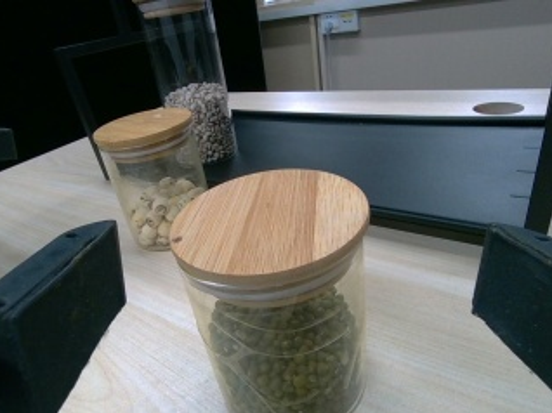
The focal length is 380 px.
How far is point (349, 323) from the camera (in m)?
0.138
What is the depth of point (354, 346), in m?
0.148
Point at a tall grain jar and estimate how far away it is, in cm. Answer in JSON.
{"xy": [193, 85], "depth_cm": 36.8}
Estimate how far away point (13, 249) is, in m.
0.316
